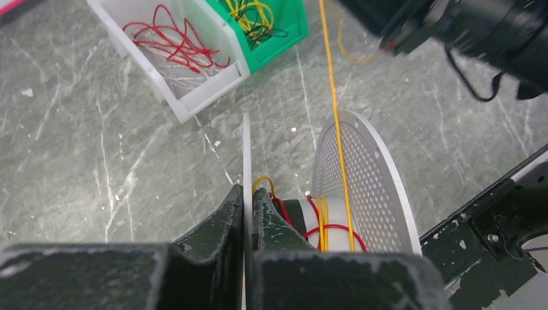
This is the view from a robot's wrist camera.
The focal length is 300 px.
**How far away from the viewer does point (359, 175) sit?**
around 17.0 centimeters

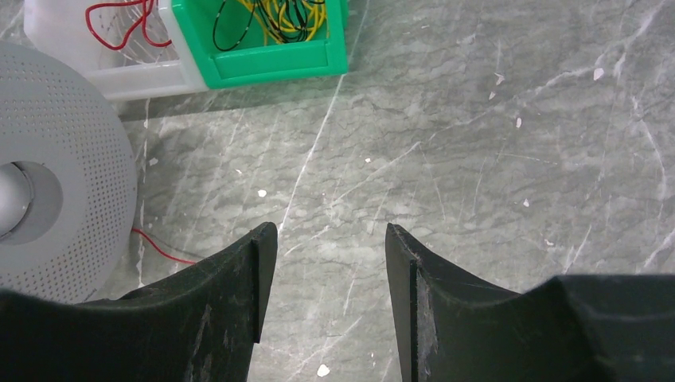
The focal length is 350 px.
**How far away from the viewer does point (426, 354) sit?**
around 7.9 centimeters

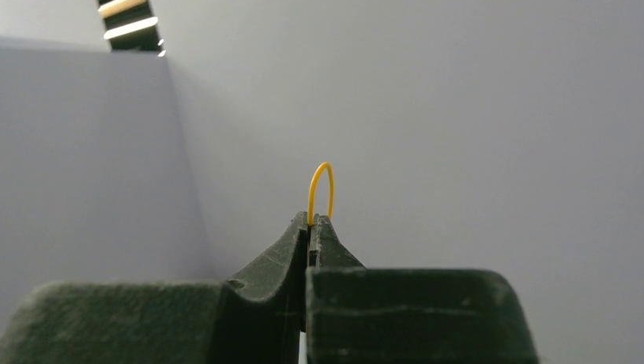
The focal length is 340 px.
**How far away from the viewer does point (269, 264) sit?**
around 9.1 centimeters

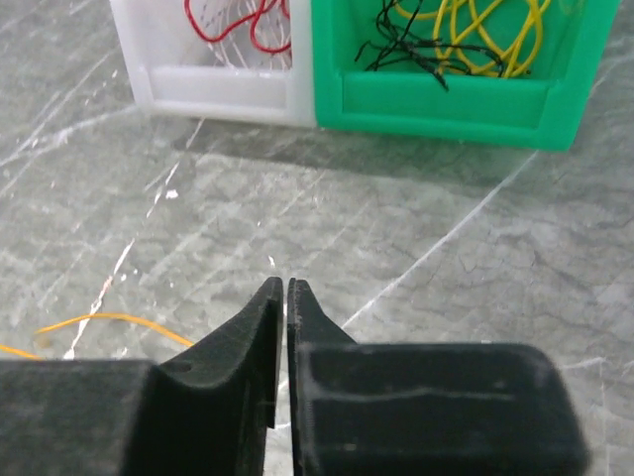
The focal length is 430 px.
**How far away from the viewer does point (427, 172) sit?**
around 23.4 centimeters

